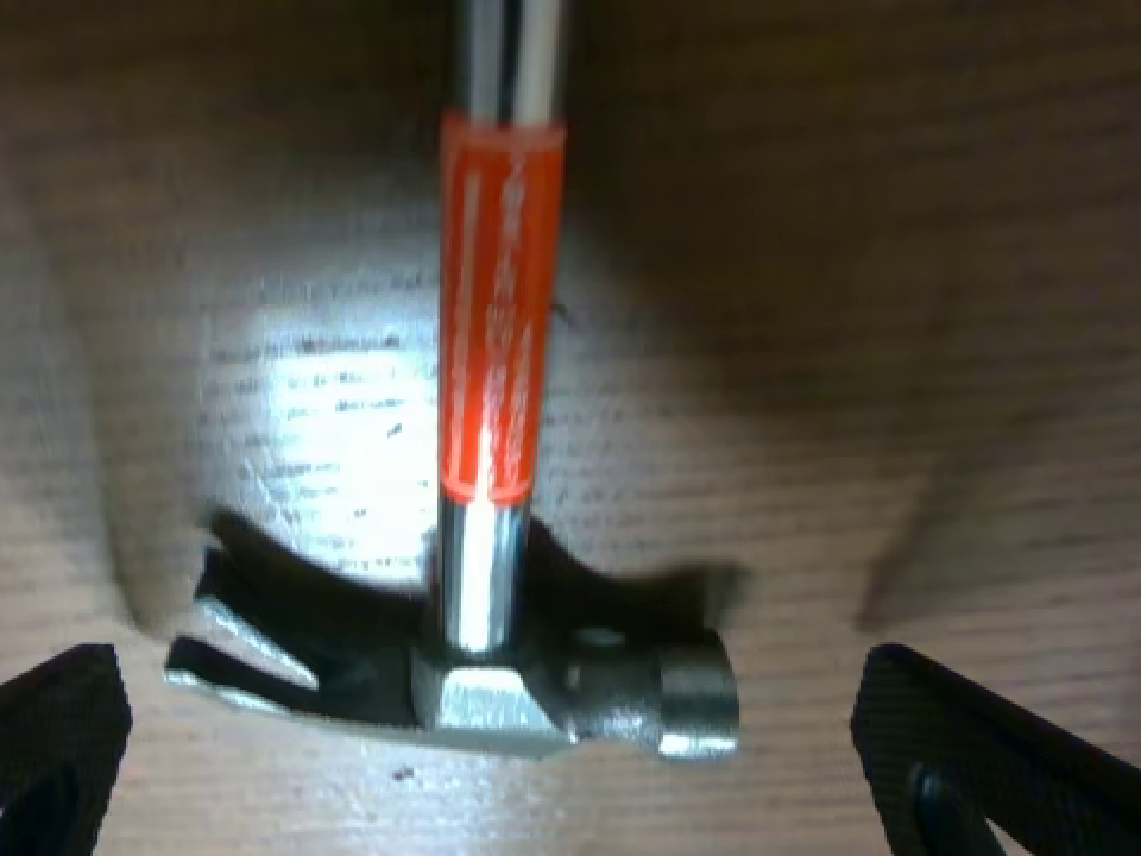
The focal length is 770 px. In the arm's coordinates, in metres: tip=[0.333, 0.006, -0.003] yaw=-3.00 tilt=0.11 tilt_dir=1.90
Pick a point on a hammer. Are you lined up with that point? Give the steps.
Hammer: pixel (521, 666)
Where the gripper would land: (483, 708)
Gap right in the picture ≈ 0.004 m
Gap up in the picture ≈ 0.009 m
Picture right, in the arm's axes = (cos(yaw), sin(yaw)) = (cos(-3.00), sin(-3.00)) = (-0.990, -0.141)
Picture up, in the arm's axes = (-sin(yaw), cos(yaw)) = (0.141, -0.990)
Move = gap right · picture right + gap up · picture up = 0.004 · (-0.990, -0.141) + 0.009 · (0.141, -0.990) = (-0.003, -0.009) m
New position = tip + move = (0.333, 0.006) + (-0.003, -0.009) = (0.330, -0.003) m
Distance to move = √((-0.003)² + (-0.009)²) = 0.009 m
Lined up (within 0.02 m)? 0.009 < 0.02, so yes
